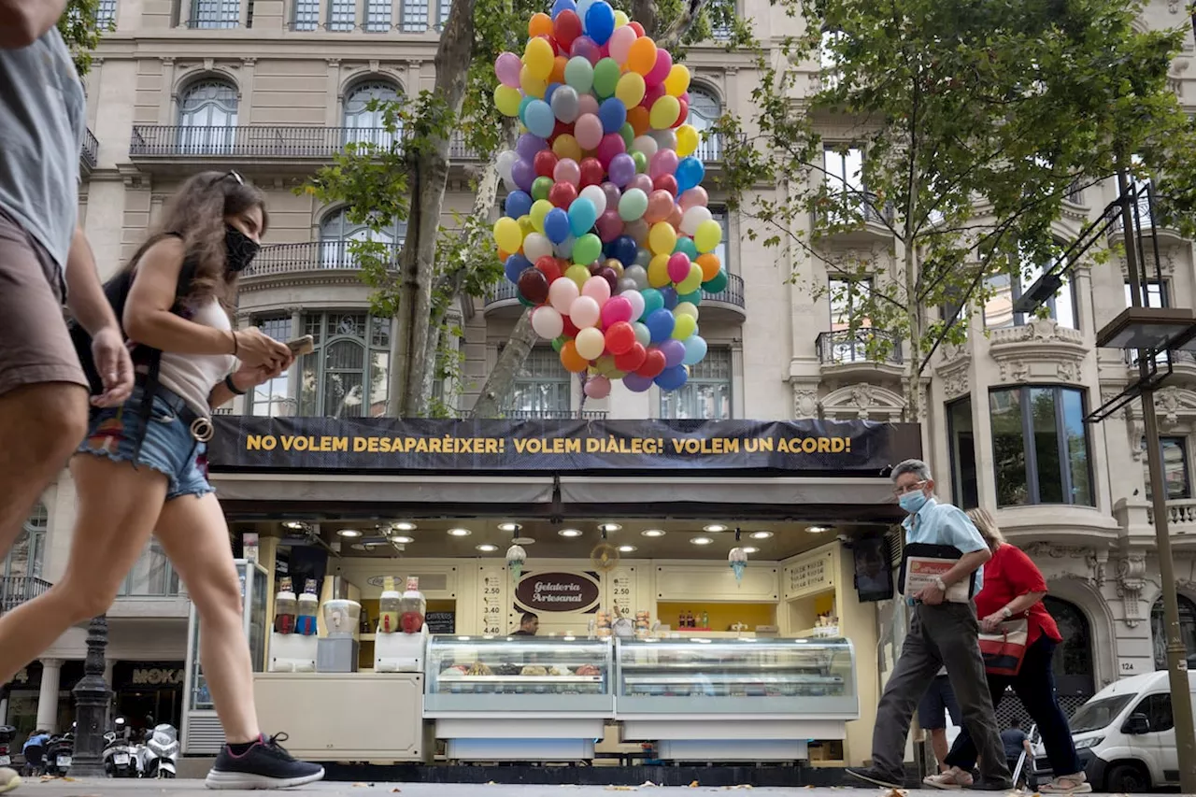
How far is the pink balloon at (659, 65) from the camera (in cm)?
1133.6
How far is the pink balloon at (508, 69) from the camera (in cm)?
1178.9
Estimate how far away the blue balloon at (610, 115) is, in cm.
1100.8
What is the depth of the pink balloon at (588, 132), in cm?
1100.0
